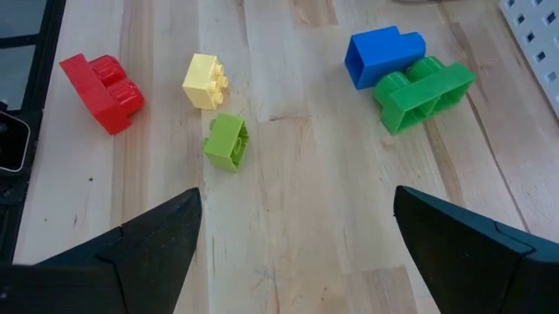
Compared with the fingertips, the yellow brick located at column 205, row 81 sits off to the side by 6.6 centimeters to the left.
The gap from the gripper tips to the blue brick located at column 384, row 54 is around 16.1 centimeters.
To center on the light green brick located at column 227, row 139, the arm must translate left.
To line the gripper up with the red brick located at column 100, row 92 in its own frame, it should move 14.6 centimeters to the left and 2.5 centimeters up.
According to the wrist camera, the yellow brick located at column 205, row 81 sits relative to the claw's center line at 3.2 centimeters up.
